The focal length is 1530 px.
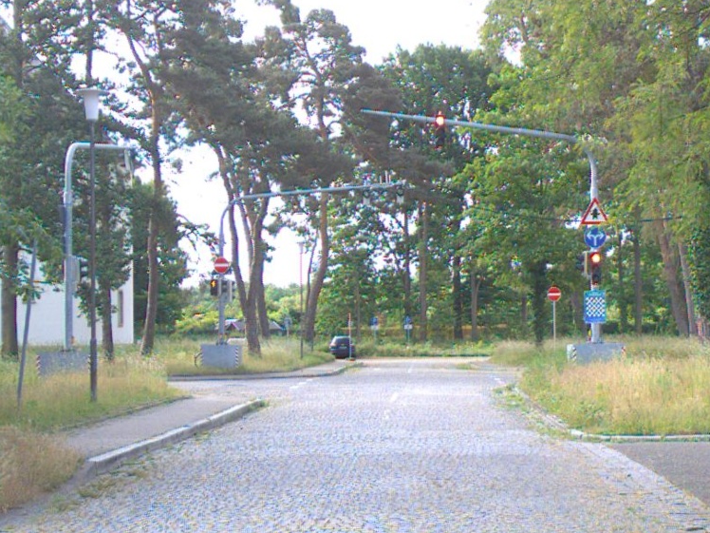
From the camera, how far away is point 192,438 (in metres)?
24.3

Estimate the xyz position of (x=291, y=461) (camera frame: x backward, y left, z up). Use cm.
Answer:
(-1854, 76, -224)

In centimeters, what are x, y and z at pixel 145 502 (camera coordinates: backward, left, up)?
(-1473, 200, -214)

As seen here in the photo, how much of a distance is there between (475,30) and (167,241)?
4875 cm

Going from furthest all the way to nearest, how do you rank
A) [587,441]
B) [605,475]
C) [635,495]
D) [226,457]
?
[587,441], [226,457], [605,475], [635,495]

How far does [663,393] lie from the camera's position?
26.6m

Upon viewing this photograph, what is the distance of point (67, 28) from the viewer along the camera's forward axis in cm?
5723

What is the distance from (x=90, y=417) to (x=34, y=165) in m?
31.9

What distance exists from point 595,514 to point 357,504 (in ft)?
6.97

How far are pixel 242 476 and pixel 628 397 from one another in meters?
8.85

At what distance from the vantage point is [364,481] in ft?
51.5

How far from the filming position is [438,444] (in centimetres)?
2082

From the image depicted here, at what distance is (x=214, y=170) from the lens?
60049 millimetres

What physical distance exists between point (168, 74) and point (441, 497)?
48020 millimetres

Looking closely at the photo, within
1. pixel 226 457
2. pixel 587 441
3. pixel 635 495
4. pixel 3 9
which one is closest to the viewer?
pixel 635 495

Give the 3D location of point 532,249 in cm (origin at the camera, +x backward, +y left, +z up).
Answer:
(-6936, -804, 74)

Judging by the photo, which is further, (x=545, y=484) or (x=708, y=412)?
(x=708, y=412)

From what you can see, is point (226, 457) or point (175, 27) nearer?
point (226, 457)

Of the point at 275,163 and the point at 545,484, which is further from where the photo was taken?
the point at 275,163

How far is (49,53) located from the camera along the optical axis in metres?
61.6

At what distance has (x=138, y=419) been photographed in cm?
2673

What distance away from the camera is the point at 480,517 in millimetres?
12717

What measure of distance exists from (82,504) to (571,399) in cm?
1508
